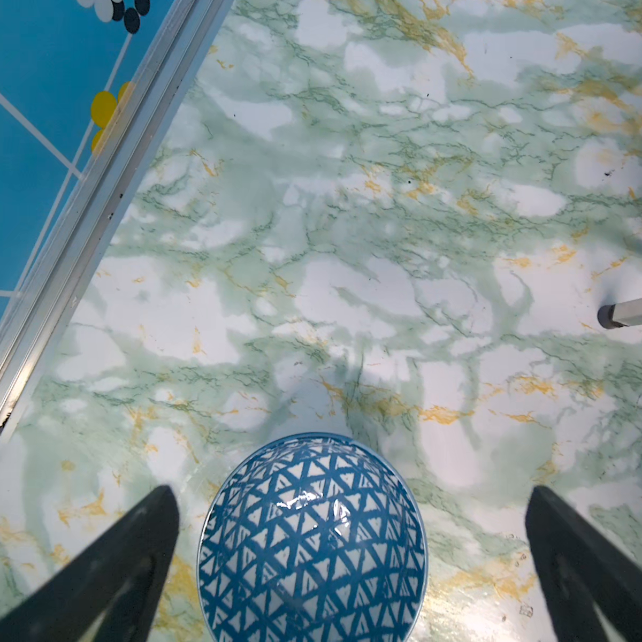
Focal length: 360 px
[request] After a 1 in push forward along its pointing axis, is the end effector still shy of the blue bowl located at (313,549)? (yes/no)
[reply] Yes.
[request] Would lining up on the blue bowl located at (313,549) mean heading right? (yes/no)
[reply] No.
